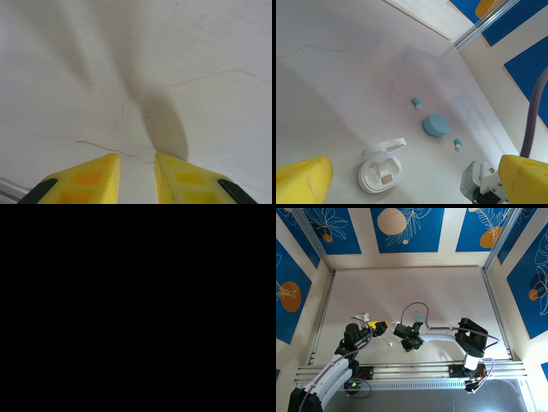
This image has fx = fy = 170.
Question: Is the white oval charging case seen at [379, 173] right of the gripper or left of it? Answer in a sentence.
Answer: To grasp the white oval charging case seen at [379, 173], the jaws have to slide left.

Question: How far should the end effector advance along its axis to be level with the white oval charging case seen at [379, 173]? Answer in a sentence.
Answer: The gripper's remaining advance to be level with the white oval charging case seen at [379, 173] is 7.5 centimeters.

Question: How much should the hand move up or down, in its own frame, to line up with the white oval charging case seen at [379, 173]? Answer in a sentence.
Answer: The up/down offset of the white oval charging case seen at [379, 173] from the tool axis, in the tool frame, is 9.4 centimeters down.

